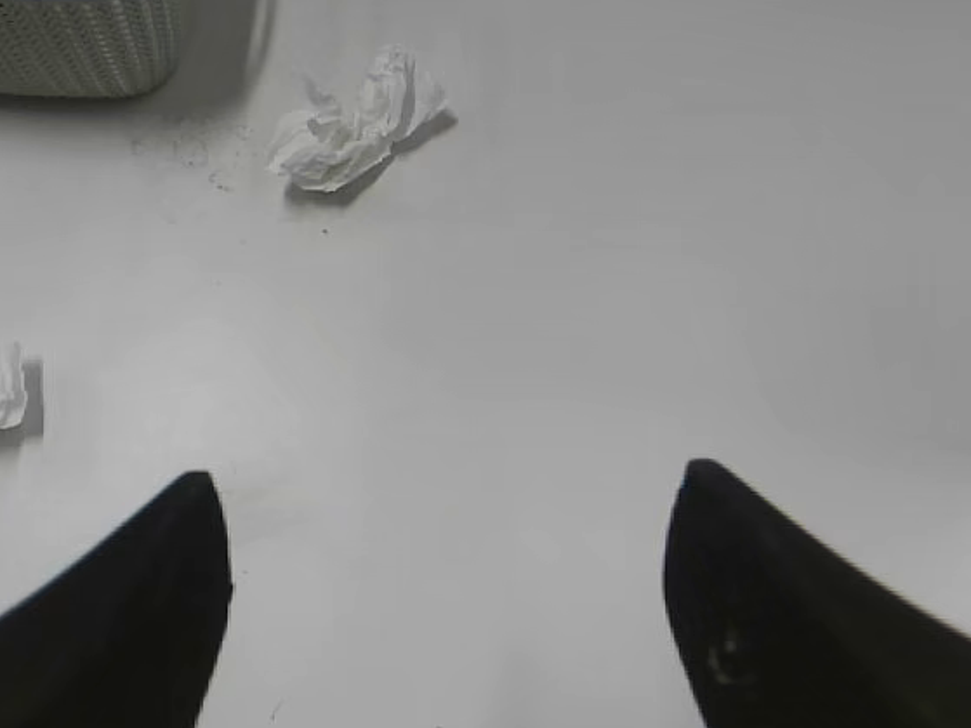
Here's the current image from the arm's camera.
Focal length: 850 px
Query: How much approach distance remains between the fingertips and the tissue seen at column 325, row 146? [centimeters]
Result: 31.0 centimeters
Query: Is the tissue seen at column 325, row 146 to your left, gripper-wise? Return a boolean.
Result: true
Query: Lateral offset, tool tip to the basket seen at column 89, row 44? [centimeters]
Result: left 15.3 centimeters
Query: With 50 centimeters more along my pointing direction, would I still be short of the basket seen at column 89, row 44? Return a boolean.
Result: false
